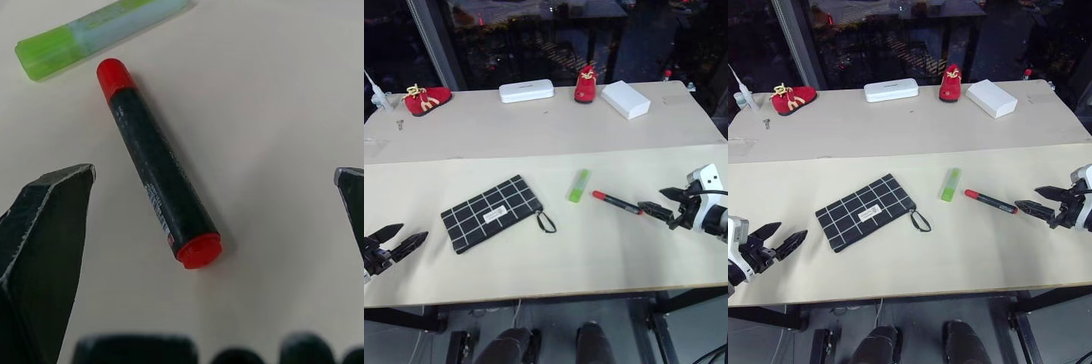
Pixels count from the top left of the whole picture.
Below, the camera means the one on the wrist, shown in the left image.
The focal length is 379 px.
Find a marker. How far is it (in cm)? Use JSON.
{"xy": [158, 162], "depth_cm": 17.6}
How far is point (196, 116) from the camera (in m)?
0.206
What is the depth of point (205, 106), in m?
0.209
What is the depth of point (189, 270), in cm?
15.6
